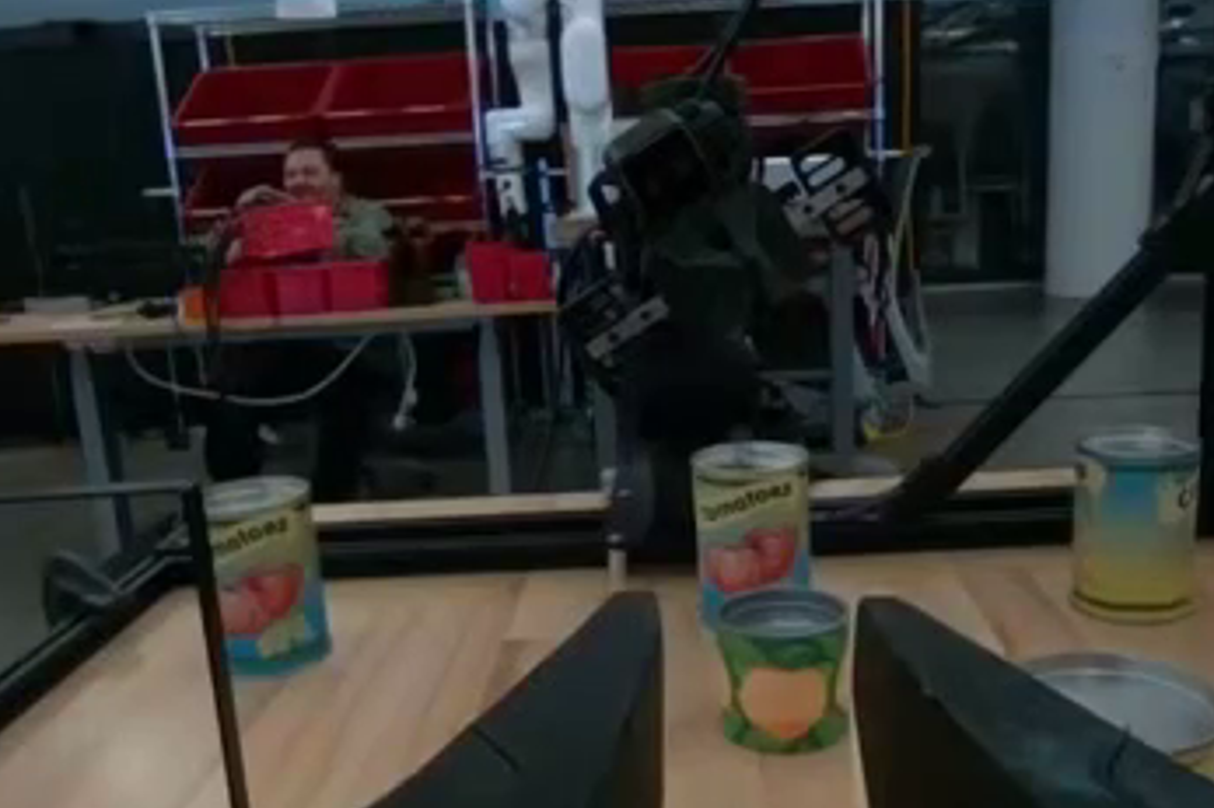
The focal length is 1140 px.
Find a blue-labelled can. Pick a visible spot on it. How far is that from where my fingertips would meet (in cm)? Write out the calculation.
Where the fingertips would meet: pixel (781, 661), depth ≈ 11.0 cm
Blue-labelled can: pixel (1138, 463), depth ≈ 63.1 cm
Ahead = object depth - fingertip depth = 63.1 - 11.0 = 52.1 cm
Right of the fingertips ≈ 24.8 cm
Down from the fingertips ≈ -1.9 cm
Straight-line distance = √(ahead² + right² + down²) = √(52.1² + 24.8² + (-1.9)²) = 57.7 cm
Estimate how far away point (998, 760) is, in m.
0.072
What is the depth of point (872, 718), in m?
0.099
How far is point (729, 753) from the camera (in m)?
0.522
